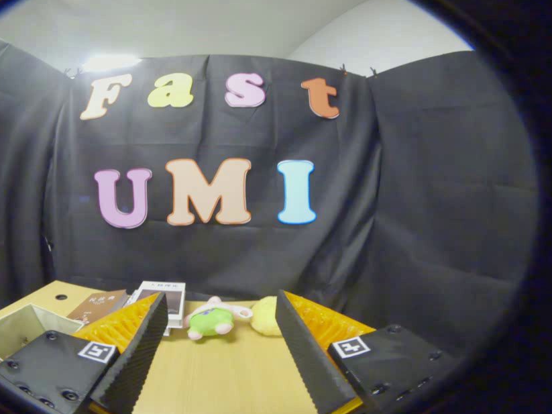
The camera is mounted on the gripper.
How far does the green plush toy at (208,321) lie from the point of view of this shot, in meters? Use a full sentence.
Answer:
Relative to the camera, the green plush toy at (208,321) sits at a depth of 0.521 metres.
How far does the spot at pixel (116,172) lie from the point of view of this shot, in meters? Use a full sentence.
Answer:
Relative to the camera, the spot at pixel (116,172) sits at a depth of 0.808 metres.
How far does the spot at pixel (156,125) lie from the point of view of this shot, in meters? Use a full sentence.
Answer:
Relative to the camera, the spot at pixel (156,125) sits at a depth of 0.839 metres.
